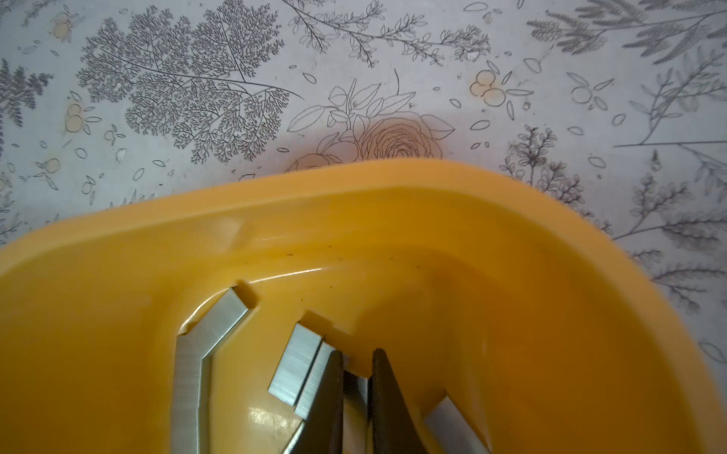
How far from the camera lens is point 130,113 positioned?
0.138 meters

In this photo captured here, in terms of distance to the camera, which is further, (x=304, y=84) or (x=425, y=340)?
(x=304, y=84)

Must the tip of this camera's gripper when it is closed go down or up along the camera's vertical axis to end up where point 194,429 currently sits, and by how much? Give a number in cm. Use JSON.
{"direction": "down", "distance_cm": 2.8}

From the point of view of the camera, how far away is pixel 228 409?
0.106 meters

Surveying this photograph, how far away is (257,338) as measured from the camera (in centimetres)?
10.9

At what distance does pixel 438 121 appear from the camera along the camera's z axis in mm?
119

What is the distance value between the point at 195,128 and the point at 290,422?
13.8 centimetres

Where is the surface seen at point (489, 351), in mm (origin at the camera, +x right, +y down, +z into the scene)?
(49, 46, 95)

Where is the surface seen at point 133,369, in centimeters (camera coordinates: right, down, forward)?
(-8.1, 5.0, 9.2)

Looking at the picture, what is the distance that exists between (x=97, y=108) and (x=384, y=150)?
16.1 centimetres

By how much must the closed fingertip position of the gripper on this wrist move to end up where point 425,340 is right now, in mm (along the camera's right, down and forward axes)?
(28, -5, 8)

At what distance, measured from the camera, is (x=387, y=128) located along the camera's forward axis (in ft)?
0.397

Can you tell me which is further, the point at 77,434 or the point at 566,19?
the point at 566,19

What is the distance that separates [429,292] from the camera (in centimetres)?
10.4

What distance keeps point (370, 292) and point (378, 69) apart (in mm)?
100

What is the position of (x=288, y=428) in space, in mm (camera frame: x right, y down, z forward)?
(-29, 79, 103)

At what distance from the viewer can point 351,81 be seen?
12.6 cm

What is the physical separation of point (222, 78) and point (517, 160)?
5.96 inches

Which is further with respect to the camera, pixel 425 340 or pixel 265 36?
pixel 265 36

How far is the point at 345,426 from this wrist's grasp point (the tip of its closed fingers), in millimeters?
28

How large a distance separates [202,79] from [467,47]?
0.137 metres

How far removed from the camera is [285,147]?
4.93 inches

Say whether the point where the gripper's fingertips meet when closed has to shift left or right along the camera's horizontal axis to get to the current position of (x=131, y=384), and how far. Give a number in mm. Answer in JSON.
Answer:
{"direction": "left", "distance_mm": 81}

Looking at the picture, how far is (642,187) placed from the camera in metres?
0.105
